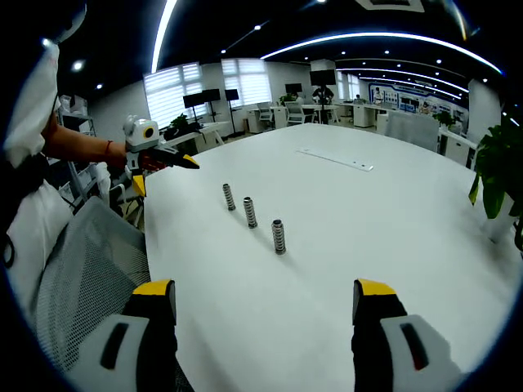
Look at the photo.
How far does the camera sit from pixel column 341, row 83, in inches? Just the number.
210.4
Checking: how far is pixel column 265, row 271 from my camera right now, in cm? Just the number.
23.0
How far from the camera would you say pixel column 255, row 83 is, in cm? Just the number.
452.8
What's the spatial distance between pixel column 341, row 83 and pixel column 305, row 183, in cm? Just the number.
757.9
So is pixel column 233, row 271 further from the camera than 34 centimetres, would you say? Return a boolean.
false
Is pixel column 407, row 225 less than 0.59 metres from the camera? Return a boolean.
true
